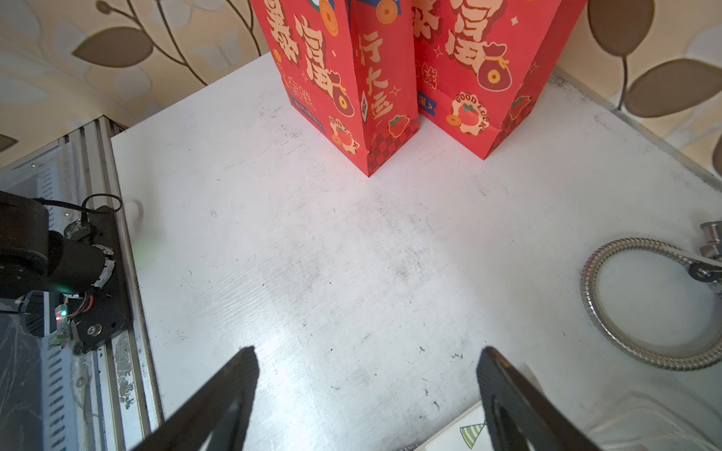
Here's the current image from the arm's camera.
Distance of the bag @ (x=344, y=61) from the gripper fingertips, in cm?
approx 24.4 cm
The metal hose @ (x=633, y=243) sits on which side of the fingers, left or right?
I'd say right.
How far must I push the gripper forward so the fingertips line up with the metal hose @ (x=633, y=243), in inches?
Looks like 7.3 in.
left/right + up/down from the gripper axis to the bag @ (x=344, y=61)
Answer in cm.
In the end effector's frame, pointing the fingers straight at the bag @ (x=344, y=61) calls for a shift of 2.4 cm to the left and 10.7 cm up.
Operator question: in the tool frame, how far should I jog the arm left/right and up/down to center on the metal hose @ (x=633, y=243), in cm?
Move 30.0 cm to the right and 6.2 cm down.
